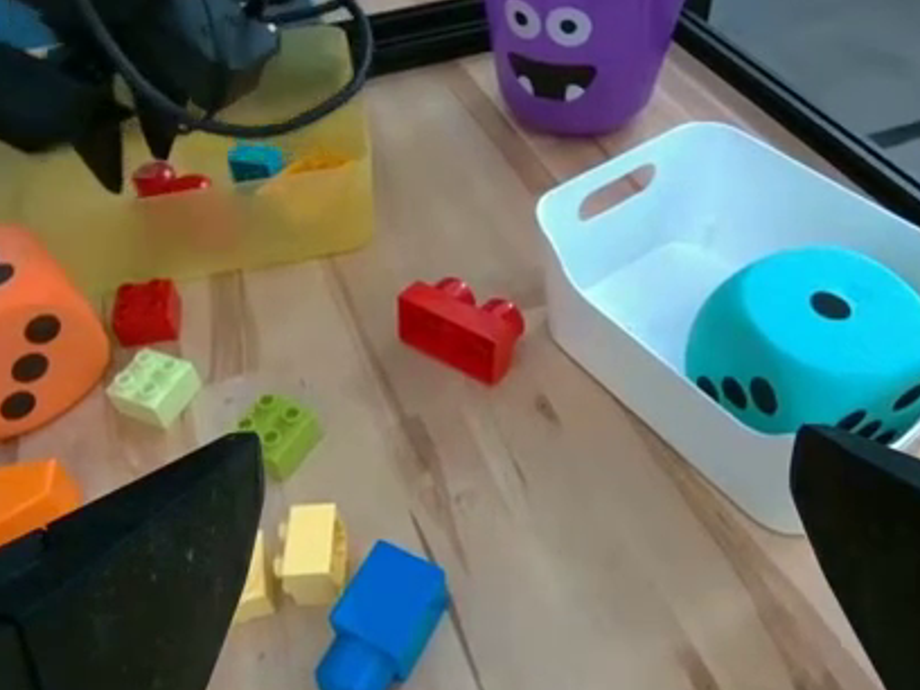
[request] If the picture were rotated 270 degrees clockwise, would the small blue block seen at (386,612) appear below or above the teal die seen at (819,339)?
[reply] Below
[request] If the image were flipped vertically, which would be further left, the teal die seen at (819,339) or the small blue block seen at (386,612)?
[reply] The small blue block
